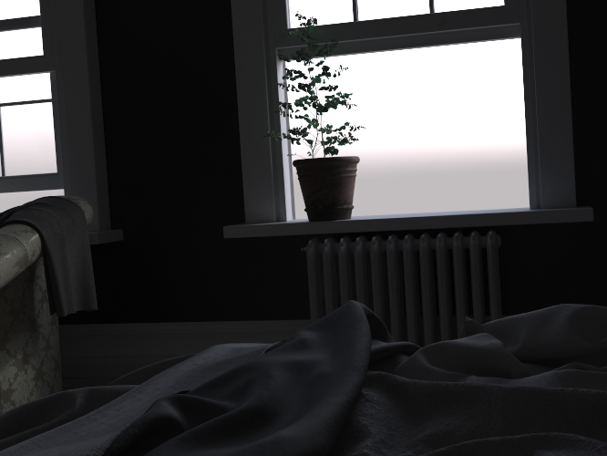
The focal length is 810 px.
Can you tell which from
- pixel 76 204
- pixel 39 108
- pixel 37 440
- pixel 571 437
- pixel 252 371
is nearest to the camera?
pixel 571 437

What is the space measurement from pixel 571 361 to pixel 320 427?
2.27 feet

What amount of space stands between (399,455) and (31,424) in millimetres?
815

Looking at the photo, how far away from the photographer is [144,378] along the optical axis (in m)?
2.05

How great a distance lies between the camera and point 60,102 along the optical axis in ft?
16.4

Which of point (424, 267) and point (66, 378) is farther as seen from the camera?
point (66, 378)

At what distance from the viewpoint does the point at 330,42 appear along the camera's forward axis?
4.50m

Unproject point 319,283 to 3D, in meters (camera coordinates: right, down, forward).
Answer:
(0.09, 0.30, 4.43)

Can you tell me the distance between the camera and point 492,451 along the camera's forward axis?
1176mm

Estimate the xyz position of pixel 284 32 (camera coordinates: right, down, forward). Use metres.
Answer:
(-0.10, -1.11, 4.57)

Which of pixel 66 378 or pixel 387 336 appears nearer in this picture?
pixel 387 336

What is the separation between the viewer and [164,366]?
6.71 feet

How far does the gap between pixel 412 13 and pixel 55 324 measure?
2.49 metres

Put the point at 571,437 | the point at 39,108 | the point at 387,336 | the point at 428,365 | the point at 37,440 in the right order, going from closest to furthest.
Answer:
the point at 571,437 → the point at 37,440 → the point at 428,365 → the point at 387,336 → the point at 39,108

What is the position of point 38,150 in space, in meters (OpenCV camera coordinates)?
(-1.65, -0.49, 5.16)

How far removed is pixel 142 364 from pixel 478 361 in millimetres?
3673

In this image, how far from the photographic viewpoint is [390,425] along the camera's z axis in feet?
4.77

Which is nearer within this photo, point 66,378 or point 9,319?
point 9,319

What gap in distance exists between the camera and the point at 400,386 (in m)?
1.58

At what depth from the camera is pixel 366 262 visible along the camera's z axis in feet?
14.5

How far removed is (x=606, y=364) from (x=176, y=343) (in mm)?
3679

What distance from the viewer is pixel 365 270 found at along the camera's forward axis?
4.35 metres

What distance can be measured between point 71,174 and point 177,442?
3.93 m
